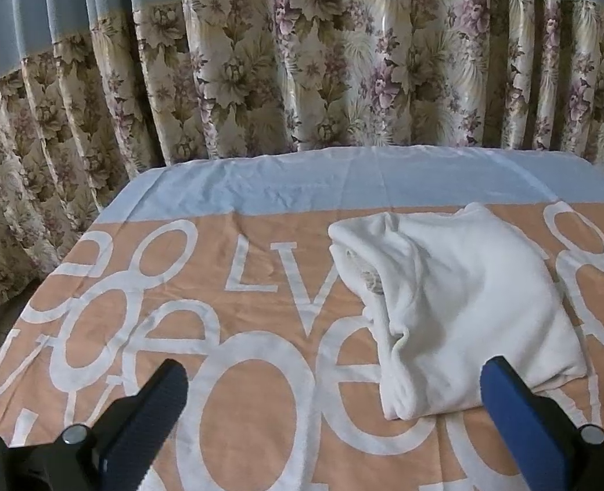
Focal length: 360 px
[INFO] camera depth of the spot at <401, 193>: 545 mm.
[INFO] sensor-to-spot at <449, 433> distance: 229 mm.
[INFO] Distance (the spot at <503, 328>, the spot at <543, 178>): 446 mm.
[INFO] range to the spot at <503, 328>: 258 mm.
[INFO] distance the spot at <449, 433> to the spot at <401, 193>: 392 mm.
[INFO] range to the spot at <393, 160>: 654 mm.
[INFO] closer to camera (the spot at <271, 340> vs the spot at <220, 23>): The spot at <271, 340>.
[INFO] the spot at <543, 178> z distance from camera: 545 mm.
